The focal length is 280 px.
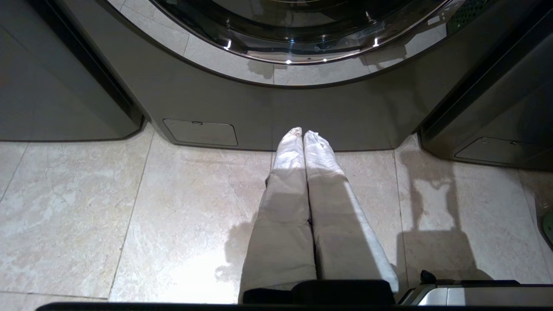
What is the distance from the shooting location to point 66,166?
0.771m

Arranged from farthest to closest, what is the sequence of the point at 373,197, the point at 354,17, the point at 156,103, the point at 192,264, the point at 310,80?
the point at 373,197 > the point at 192,264 > the point at 156,103 > the point at 310,80 > the point at 354,17

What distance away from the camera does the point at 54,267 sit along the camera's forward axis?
26.77 inches

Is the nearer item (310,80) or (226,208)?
(310,80)

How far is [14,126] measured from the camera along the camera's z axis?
71.0cm

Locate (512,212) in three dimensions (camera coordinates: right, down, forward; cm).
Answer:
(59.2, 13.6, 72.3)

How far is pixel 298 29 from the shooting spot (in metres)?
0.412

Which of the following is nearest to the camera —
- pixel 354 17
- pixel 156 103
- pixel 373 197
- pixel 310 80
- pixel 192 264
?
pixel 354 17

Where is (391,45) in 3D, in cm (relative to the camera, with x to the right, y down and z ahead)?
(16.7, -16.4, 42.0)

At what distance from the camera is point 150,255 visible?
0.683 m

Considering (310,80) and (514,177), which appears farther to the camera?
(514,177)

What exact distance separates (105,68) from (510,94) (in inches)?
30.71

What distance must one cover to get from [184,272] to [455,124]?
69.8 centimetres

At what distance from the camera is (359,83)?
19.53 inches

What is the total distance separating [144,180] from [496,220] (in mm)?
896

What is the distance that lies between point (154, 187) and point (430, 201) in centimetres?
70.7

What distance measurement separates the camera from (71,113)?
0.657 metres

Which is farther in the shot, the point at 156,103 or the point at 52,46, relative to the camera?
the point at 156,103

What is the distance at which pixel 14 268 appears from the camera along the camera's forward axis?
683 millimetres

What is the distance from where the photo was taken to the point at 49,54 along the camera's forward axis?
498mm

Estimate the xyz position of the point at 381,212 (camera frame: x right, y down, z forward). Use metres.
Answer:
(0.261, 0.134, 0.722)

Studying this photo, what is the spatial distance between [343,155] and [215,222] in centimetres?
37.7

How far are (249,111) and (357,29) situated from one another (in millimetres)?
267
